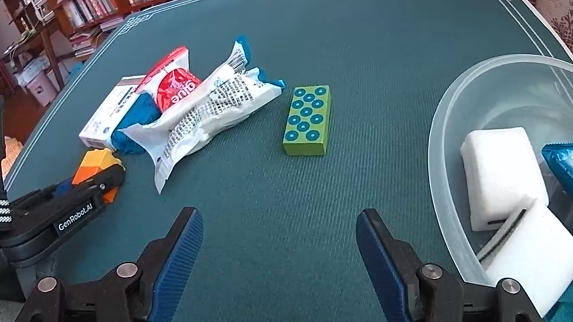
Prompt: If a torch held at the camera lights two identical objects, which ends up lit more strongly, the green dotted block seen at (x=304, y=137) or the white sponge seen at (x=502, y=170)?
Response: The white sponge.

Prompt: If two balls were rolled at equal speed straight from the camera, one to the white sponge seen at (x=502, y=170) and one to the green dotted block seen at (x=304, y=137), which object would be hit later, the green dotted block seen at (x=304, y=137) or the white sponge seen at (x=502, y=170)?
Response: The green dotted block.

Prompt: Drawing a vertical line through the white sponge seen at (x=502, y=170), how many of the green dotted block seen at (x=304, y=137) and the white sponge seen at (x=502, y=170) lie strictly to its right in the picture: none or one?
Response: None.

Prompt: Which way would a fan aimed from the green dotted block seen at (x=304, y=137) at the white sponge seen at (x=502, y=170) push the air, right or left as seen by the camera?
Response: Right.

